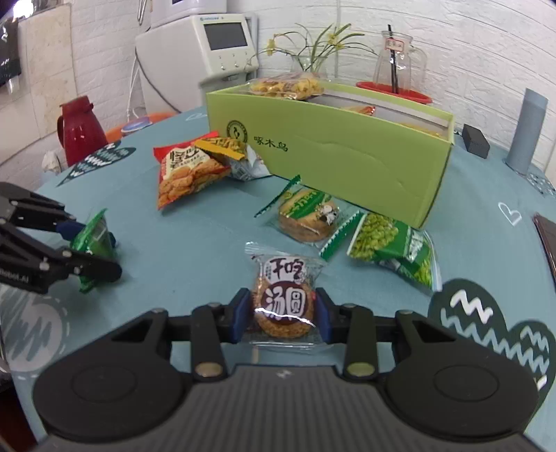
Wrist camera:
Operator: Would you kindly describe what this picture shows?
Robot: Black robot grippers are at work on a blue-grey table with several snack packets, a long green box and a white brick wall behind.
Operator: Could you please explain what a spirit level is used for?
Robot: A spirit level is used to check whether a surface is perfectly horizontal or vertical.
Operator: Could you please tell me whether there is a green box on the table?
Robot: Yes, there is a green box on the table.
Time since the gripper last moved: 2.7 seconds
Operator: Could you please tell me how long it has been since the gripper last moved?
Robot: 2.7 seconds.
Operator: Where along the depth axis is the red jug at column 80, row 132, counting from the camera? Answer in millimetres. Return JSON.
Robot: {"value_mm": 446}
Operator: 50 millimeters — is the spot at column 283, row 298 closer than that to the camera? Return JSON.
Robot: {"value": false}
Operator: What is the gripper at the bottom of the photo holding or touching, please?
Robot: A small clear snack packet.
